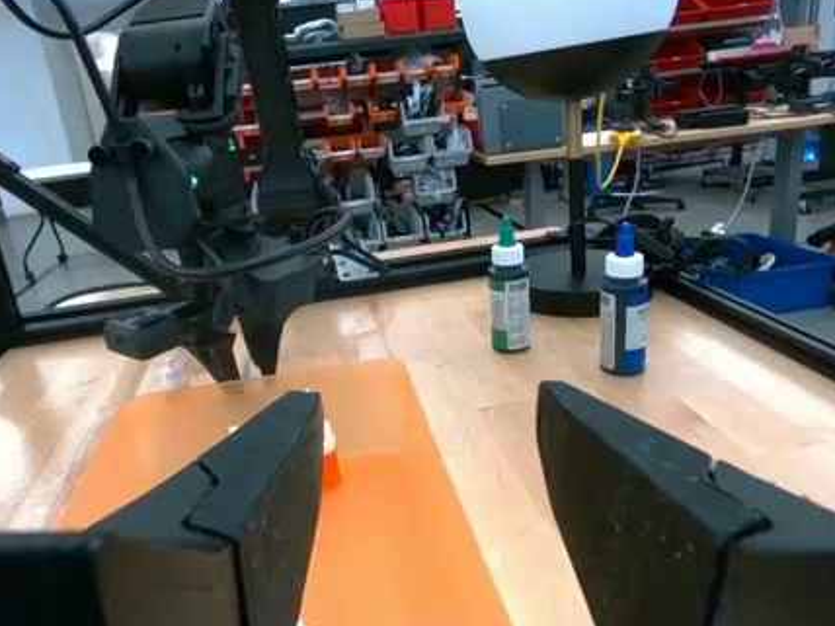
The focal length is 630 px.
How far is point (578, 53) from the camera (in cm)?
54.6
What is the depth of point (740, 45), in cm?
350.2
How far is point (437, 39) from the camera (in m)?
2.314
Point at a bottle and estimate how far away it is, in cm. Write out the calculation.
Location: (627, 287)
Edges: (625, 223), (625, 375)
Size in the image = 375 − 223 = 152 px
Real size ≈ 12.0 cm
Distance from the camera = focal length × real size ÷ size in the image = 630 × 12.0 ÷ 152 = 49.7 cm
